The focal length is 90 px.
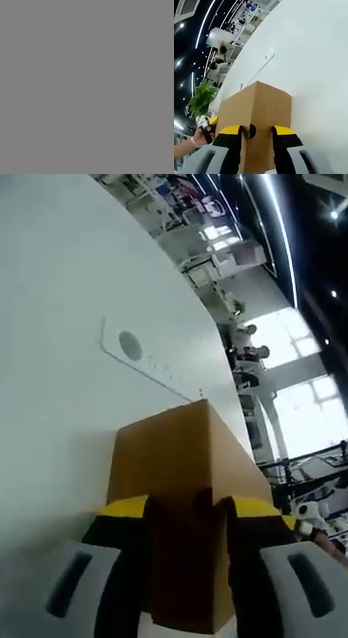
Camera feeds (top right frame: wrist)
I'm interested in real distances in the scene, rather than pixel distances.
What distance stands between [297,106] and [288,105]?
2.1 centimetres

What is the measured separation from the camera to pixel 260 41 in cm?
46.4

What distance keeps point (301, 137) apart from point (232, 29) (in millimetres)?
5929

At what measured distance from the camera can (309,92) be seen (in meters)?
0.15

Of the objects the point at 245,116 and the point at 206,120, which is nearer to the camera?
the point at 245,116

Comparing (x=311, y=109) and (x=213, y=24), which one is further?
(x=213, y=24)

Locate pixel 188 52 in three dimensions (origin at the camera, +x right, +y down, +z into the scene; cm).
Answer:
(-337.8, -165.1, 271.1)

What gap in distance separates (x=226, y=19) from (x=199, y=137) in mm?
6068

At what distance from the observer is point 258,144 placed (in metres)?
0.10

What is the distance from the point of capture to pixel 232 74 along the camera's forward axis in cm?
79.5

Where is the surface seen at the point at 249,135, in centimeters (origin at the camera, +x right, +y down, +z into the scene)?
(-1.3, 6.0, 9.4)

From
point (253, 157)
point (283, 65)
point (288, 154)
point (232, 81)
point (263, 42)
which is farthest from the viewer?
point (232, 81)

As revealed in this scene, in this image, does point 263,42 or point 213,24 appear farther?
point 213,24

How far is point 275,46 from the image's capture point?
0.30 meters

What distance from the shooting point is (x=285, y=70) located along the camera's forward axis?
0.22 m

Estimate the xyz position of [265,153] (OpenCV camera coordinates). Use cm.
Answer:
(0.8, 9.3, 9.5)

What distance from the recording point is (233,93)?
21.59 inches

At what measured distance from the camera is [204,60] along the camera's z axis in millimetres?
4351

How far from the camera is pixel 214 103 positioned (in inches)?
26.36

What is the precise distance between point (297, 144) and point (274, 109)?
0.234 feet

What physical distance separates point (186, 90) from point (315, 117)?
5448 mm

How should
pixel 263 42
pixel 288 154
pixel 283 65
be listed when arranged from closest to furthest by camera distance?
pixel 288 154 → pixel 283 65 → pixel 263 42

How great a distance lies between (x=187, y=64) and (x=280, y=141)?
4876 mm
